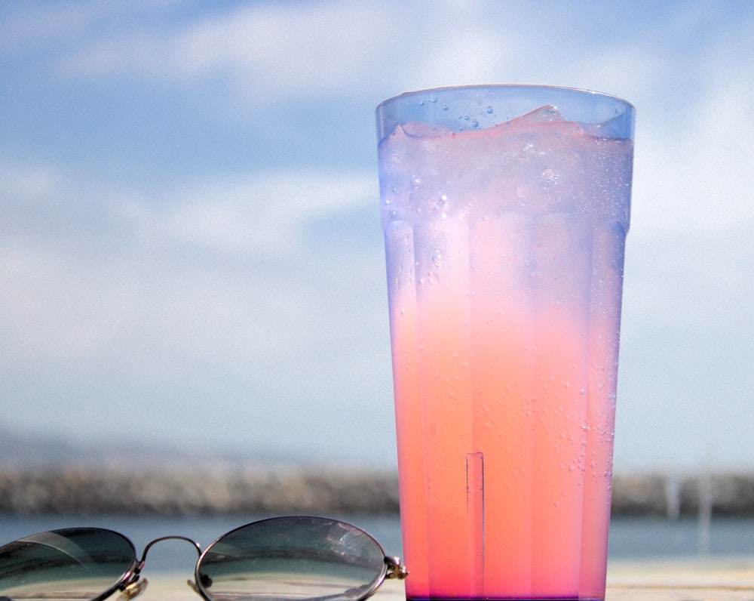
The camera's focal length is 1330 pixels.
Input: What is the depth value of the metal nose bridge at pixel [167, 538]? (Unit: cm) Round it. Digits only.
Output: 45
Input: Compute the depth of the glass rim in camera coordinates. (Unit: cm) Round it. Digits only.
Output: 43
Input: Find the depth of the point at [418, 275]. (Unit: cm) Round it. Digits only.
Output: 45
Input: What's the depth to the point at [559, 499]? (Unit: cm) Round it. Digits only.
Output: 43
